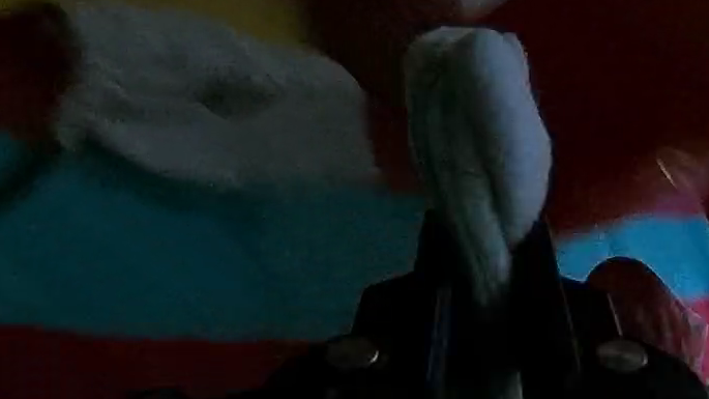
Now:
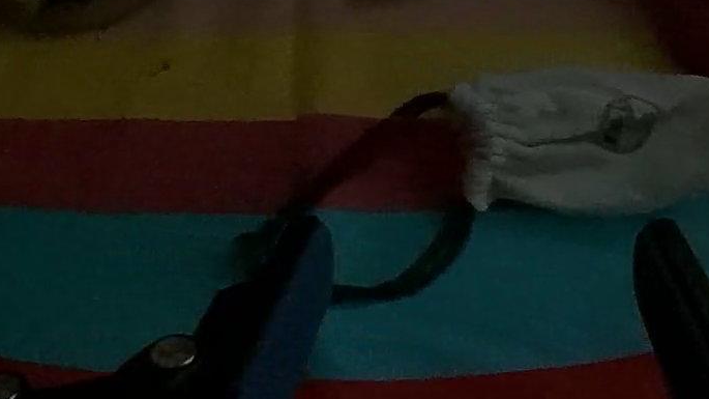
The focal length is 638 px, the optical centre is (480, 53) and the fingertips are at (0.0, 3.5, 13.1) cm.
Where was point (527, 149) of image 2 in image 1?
[126, 94]
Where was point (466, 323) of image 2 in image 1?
[28, 265]
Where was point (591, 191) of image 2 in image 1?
[182, 153]
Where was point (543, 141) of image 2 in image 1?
[147, 89]
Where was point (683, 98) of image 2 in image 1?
[307, 81]
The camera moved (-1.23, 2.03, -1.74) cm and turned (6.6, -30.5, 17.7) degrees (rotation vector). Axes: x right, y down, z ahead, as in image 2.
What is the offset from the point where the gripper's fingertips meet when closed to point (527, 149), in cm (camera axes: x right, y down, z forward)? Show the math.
Same point in image 1: (126, 94)
Lens distortion: too large to triangulate
Depth ≈ 23.8 cm
Right of the camera = (x - centre x) × depth / focal length = (527 - 480) × 23.8 / 638 = 1.8 cm
Down from the camera = (y - centre y) × depth / focal length = (149 - 53) × 23.8 / 638 = 3.6 cm
From the fingertips = (right, down, depth) - fingertips = (1.8, 3.6, 23.8) - (0.0, 3.5, 13.1) = (1.8, 0.1, 10.7) cm
Between the fingers? no
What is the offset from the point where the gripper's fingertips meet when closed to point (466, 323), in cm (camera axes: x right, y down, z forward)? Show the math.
Same point in image 1: (28, 265)
Lens distortion: too large to triangulate
Depth ≈ 20.6 cm
Right of the camera ≈ -0.5 cm
Down from the camera ≈ 9.3 cm
From the fingertips = (right, down, depth) - fingertips = (-0.5, 9.3, 20.6) - (0.0, 3.5, 13.1) = (-0.5, 5.8, 7.5) cm
Between the fingers? no
